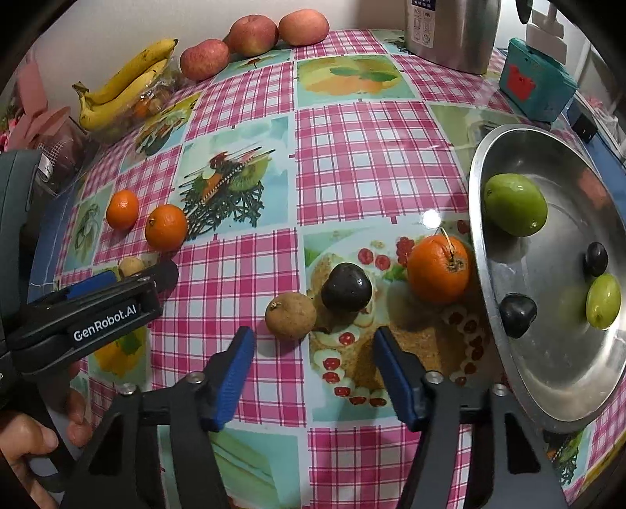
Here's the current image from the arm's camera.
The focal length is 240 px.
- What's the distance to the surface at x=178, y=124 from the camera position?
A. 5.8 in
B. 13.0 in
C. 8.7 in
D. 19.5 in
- C.
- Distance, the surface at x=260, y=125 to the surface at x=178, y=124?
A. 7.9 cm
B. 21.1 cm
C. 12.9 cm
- C.
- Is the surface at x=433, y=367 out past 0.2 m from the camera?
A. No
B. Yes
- A.
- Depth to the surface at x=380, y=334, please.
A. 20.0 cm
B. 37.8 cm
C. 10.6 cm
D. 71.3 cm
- C.
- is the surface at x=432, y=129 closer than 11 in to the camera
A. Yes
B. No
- A.
